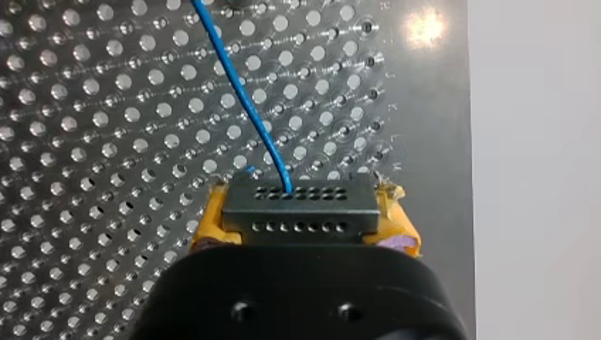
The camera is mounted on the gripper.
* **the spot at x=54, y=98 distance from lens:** 0.265 m
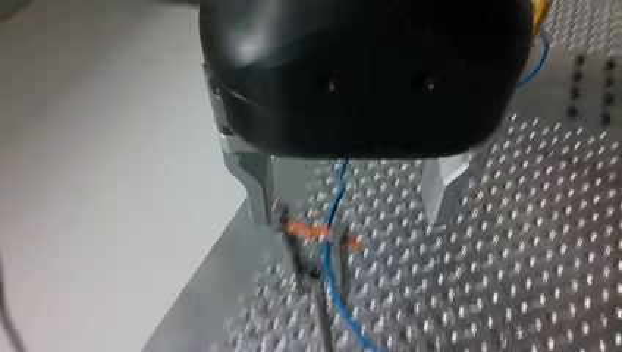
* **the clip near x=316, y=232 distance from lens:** 0.373 m
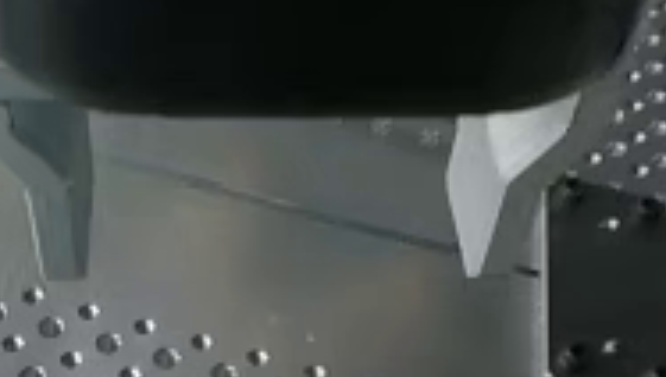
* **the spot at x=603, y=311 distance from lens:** 0.419 m
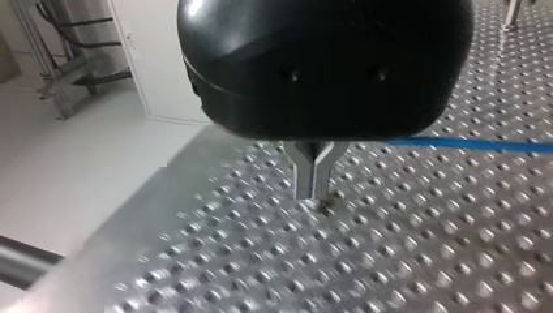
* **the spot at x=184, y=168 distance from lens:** 0.311 m
